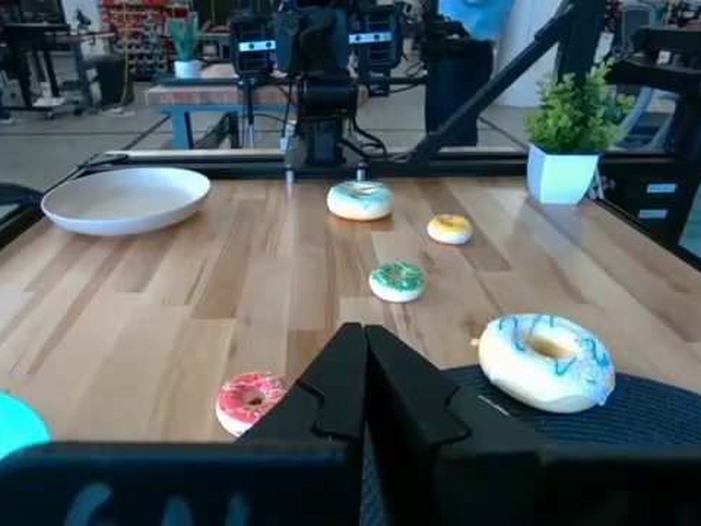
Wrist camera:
Someone wants to drag the white frosted donut at pixel (546,363) to the pink-frosted donut at pixel (254,392). Do they drag it right or left in the picture? -> left
In image terms, is the needed movement of the yellow frosted donut at pixel (449,227) to the left or to the right to align it with the gripper? -> left
Which vertical direction in the frame gets the yellow frosted donut at pixel (449,227) over to the pink-frosted donut at pixel (254,392)? -> down
Which way, closer to the camera or farther from it, must the yellow frosted donut at pixel (449,227) be carried to arrive at the white frosted donut at pixel (546,363)? -> closer
Is the yellow frosted donut at pixel (449,227) a place that the pink-frosted donut at pixel (254,392) reaches by moving closer to the camera or farther from the camera? -> farther
Retreating from the white frosted donut at pixel (546,363): gripper down or up in the image? -> up
